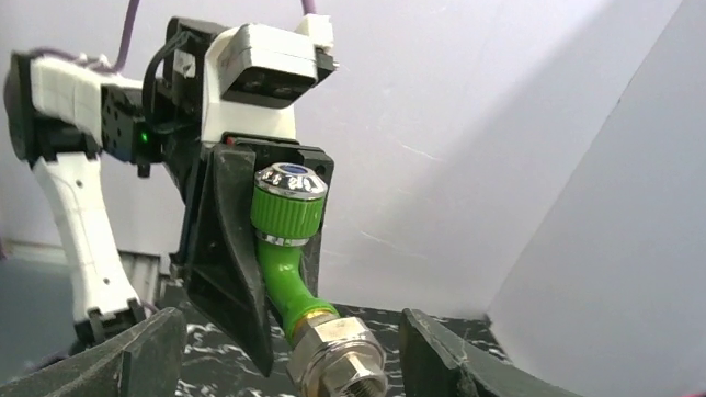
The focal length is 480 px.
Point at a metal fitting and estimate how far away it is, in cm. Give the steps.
Position in the image: (338, 375)
Endpoints: (290, 355), (385, 375)
Apparent size = √((385 − 290)² + (375 − 355)²) = 97 px
Real size ≈ 3.9 cm
Distance = focal length × real size ÷ apparent size = 480 × 3.9 ÷ 97 = 19.3 cm
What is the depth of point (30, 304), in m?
0.719
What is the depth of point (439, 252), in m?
0.988
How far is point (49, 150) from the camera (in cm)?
53.1
